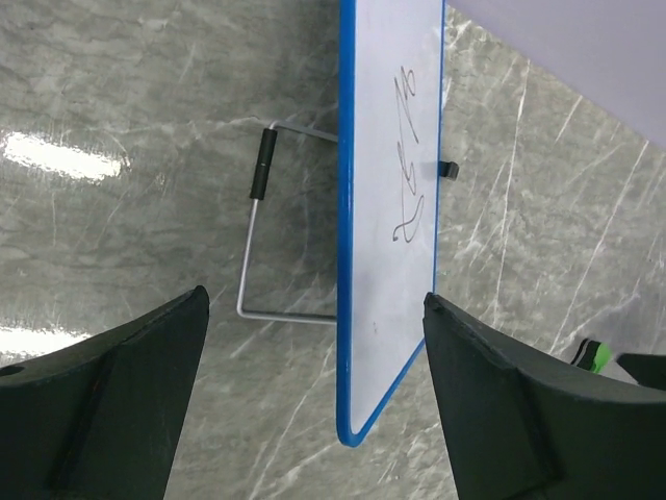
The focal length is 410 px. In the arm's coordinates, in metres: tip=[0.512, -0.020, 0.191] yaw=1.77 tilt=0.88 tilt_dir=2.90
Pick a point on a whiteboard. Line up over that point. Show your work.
Whiteboard: pixel (390, 208)
Going straight down, the gripper lands at: (217, 253)
Error right in the image ~ 0.069 m
Error up in the image ~ 0.034 m
Image right, in the arm's axes = (cos(yaw), sin(yaw)) = (cos(1.77), sin(1.77)) = (-0.198, 0.980)
Image up, in the arm's axes = (-sin(yaw), cos(yaw)) = (-0.980, -0.198)
Move = error right * image right + error up * image up = 0.069 * (-0.198, 0.980) + 0.034 * (-0.980, -0.198) = (-0.047, 0.061) m
Goal = tip + move = (0.512, -0.020) + (-0.047, 0.061) = (0.465, 0.041) m
Distance to move = sqrt((-0.047)**2 + 0.061**2) = 0.077 m
Lined up to begin with (within 0.02 m)? 0.077 >= 0.02, so no
